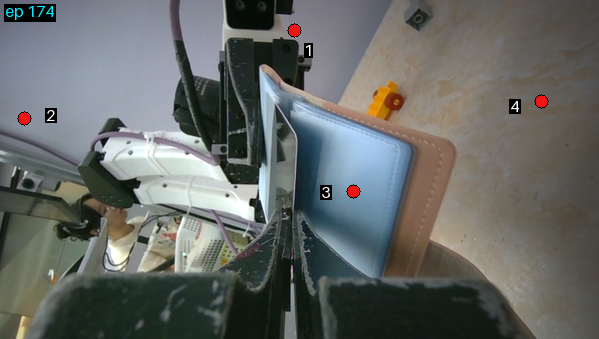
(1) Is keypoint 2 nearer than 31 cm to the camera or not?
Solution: No
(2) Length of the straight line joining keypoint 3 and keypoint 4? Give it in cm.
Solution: ~28.0 cm
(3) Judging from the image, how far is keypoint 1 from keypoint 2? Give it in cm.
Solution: ~64.0 cm
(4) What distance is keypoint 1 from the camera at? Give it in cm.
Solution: ~70.1 cm
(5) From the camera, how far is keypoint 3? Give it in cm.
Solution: ~12.0 cm
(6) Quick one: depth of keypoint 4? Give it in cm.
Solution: ~28.9 cm
